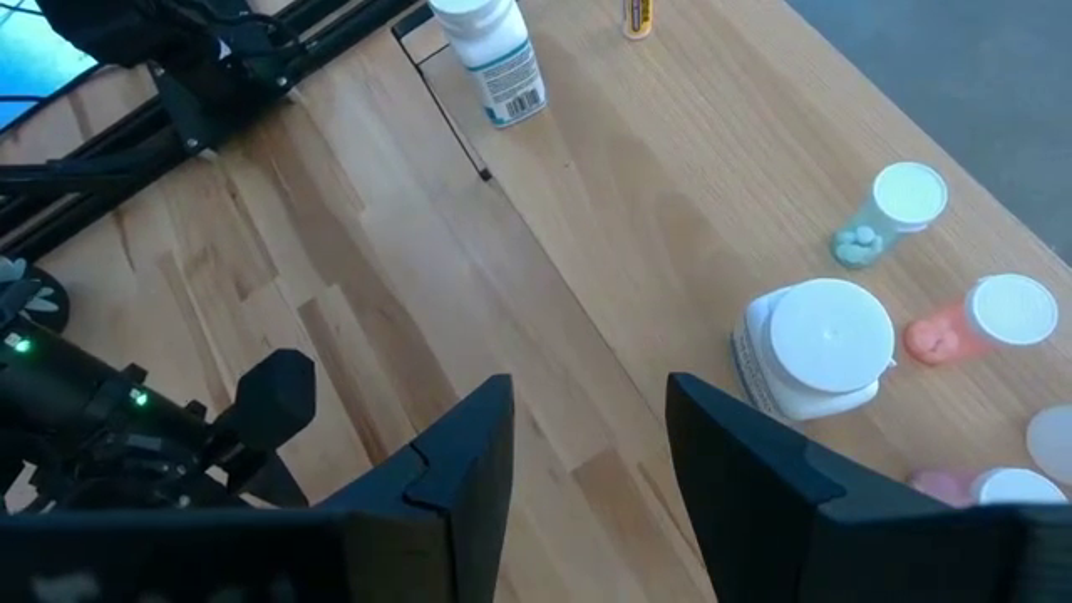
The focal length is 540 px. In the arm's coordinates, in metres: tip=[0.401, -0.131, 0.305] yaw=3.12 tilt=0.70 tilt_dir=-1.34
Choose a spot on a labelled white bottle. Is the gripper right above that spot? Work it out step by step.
Labelled white bottle: pixel (494, 59)
Where the gripper would land: (649, 458)
Error right in the image ≈ -0.058 m
Error up in the image ≈ 0.181 m
Image right, in the arm's axes = (cos(yaw), sin(yaw)) = (cos(3.12), sin(3.12)) = (-1.000, 0.022)
Image up, in the arm's axes = (-sin(yaw), cos(yaw)) = (-0.022, -1.000)
Move = error right · image right + error up · image up = -0.058 · (-1.000, 0.022) + 0.181 · (-0.022, -1.000) = (0.054, -0.182) m
Target = tip + move = (0.401, -0.131) + (0.054, -0.182) = (0.455, -0.313) m
Length of the move = √(0.054² + (-0.182)²) = 0.190 m
Lined up (within 0.02 m)? 0.190 ≥ 0.02, so no
